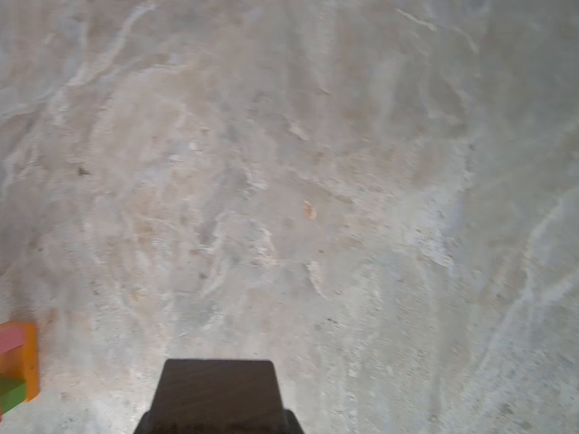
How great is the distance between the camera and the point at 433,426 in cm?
24.0

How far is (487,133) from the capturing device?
0.786ft

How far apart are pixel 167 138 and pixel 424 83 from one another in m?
0.173

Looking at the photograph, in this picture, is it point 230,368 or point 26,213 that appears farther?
point 26,213

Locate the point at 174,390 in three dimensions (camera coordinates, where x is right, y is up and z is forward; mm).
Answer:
(-29, -40, 79)

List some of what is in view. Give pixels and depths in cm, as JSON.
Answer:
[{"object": "dark brown block", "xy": [216, 414], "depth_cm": 7.4}]

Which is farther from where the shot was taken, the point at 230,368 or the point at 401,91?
the point at 401,91

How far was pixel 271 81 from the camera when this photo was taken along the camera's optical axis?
0.241 meters

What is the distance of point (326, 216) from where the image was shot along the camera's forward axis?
241mm

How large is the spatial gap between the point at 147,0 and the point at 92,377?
27.5 centimetres

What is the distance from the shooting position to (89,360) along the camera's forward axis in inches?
9.58

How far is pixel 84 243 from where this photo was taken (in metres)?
0.244

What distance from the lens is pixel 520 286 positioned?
23.9 cm

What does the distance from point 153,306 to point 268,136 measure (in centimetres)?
14.5

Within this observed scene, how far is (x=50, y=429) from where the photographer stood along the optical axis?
244 mm

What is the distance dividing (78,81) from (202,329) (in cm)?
20.3

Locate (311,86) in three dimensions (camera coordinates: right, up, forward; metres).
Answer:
(0.012, 0.081, 0.241)
